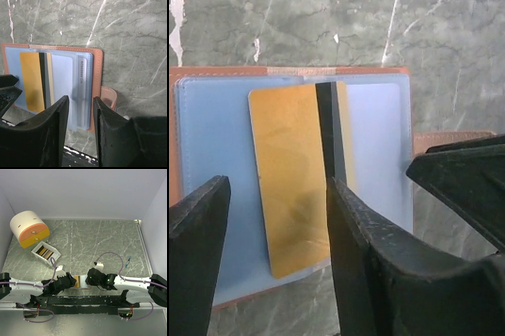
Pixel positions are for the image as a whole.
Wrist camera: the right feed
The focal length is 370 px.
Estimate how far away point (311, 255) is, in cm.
17.9
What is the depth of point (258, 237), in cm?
16.7
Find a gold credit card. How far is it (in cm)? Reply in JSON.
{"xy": [287, 162], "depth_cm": 16.9}
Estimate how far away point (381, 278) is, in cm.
6.3
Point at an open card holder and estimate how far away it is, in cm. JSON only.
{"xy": [210, 162], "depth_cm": 15.3}
